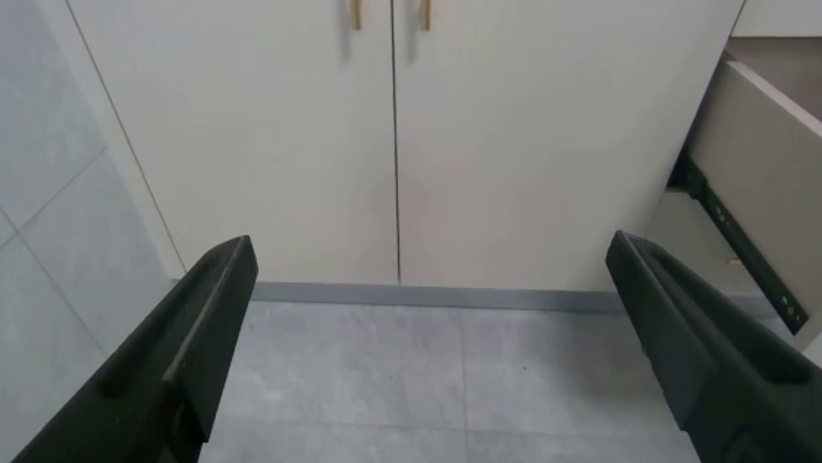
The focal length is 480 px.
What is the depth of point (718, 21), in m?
0.571
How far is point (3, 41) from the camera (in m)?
0.556
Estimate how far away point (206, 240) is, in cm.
87.5
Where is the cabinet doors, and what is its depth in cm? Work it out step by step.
Position in the image: (372, 133)
Edge pixels: (129, 141), (394, 141)
Size in the image = 394 - 129 = 265 px
Physical size: about 41.5 cm
Distance = focal length * physical size / size in the image = 480 * 41.5 / 265 = 75.2 cm
